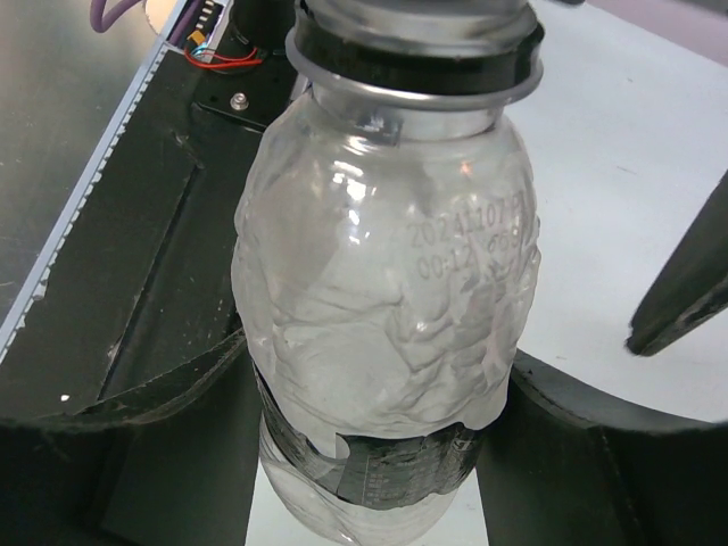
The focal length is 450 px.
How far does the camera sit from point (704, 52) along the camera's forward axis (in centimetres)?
64.2

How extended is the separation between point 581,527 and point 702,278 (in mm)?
63

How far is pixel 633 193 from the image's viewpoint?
47.1cm

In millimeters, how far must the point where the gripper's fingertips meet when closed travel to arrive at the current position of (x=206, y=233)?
217

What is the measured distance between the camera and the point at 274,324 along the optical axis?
0.077 metres

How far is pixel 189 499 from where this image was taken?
0.255ft

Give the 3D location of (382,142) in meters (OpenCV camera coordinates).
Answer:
(0.002, -0.019, 0.063)

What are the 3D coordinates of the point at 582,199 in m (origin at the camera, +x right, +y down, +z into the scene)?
(0.216, -0.077, 0.447)

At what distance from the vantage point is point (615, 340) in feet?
1.310

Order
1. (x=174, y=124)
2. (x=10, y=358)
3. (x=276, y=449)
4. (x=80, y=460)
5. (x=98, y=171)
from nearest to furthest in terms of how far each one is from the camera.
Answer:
(x=80, y=460), (x=276, y=449), (x=10, y=358), (x=98, y=171), (x=174, y=124)

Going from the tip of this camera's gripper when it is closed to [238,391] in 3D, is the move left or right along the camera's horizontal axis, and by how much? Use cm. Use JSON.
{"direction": "left", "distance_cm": 3.0}

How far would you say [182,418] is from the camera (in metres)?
0.075

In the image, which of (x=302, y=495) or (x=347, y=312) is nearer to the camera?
(x=347, y=312)

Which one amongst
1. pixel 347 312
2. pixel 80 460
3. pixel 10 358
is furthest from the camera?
pixel 10 358

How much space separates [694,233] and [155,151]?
34.0cm

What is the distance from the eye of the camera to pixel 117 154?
1.065 feet

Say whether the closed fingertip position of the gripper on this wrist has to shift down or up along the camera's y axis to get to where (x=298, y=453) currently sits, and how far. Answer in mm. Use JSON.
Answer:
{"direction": "down", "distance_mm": 21}

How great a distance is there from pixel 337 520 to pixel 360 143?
96mm

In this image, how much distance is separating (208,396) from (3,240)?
291 millimetres

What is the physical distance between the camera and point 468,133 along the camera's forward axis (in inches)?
2.56

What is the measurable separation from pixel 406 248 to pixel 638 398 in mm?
410

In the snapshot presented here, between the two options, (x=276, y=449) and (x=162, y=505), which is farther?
(x=276, y=449)

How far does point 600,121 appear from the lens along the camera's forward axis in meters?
0.496

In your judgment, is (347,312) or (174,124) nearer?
(347,312)

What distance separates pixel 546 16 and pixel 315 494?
60.7 cm

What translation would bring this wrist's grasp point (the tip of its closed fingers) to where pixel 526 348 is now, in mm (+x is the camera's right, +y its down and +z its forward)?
(132, 44, 221)

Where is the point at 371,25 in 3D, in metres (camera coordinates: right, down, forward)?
(0.000, -0.032, 0.056)
